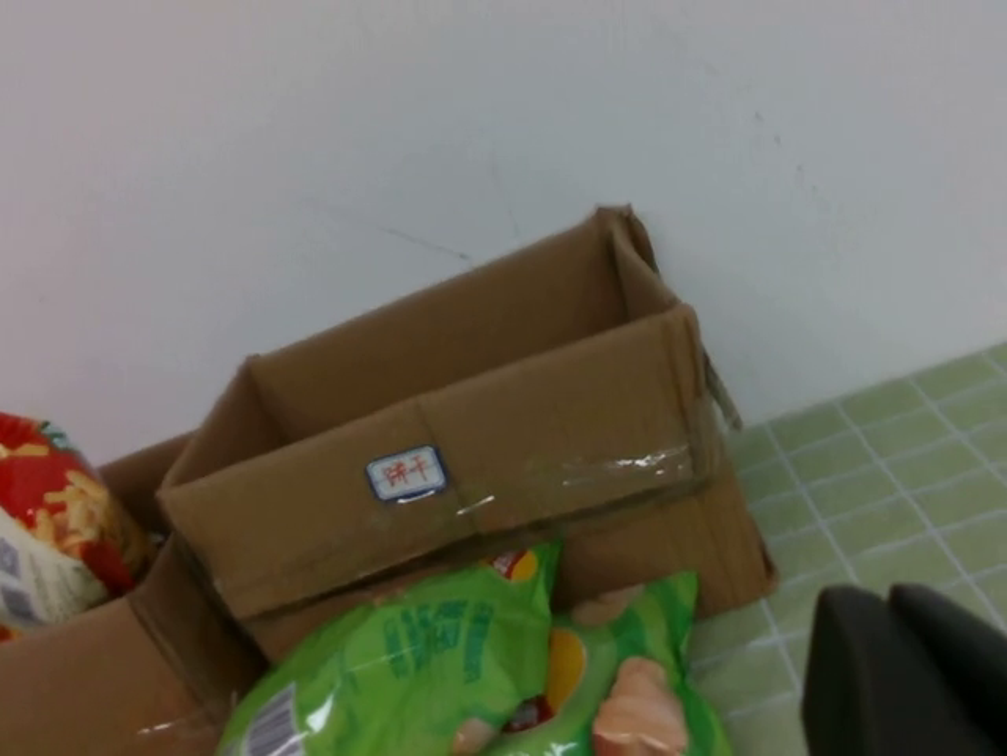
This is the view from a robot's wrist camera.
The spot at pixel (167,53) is 37.2 centimeters above the work surface.
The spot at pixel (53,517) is 18.8 centimeters above the work surface.
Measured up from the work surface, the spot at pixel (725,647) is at 0.0 centimeters.
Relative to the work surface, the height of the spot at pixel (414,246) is 20.5 centimeters.
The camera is 36.1 centimeters above the work surface.
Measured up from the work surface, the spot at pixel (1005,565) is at 0.0 centimeters.
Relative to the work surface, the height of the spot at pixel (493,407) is 17.2 centimeters.
